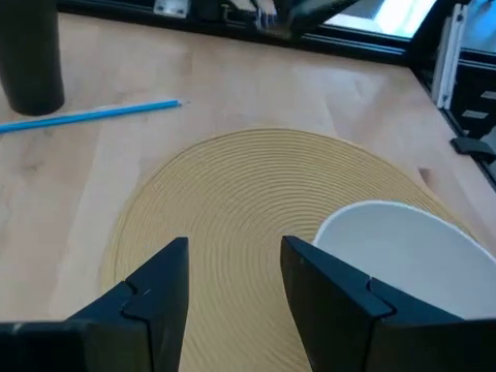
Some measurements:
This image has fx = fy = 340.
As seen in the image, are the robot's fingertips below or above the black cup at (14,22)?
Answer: In the image, the robot's fingertips are below the black cup at (14,22).
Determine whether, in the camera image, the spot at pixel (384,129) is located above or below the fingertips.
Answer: In the camera image, the spot at pixel (384,129) is above the fingertips.
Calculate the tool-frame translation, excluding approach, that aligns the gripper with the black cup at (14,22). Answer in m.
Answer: It's 0.170 m left and 0.093 m up in the gripper's frame.
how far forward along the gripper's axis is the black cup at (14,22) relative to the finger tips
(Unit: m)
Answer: I'd say 0.215 m.
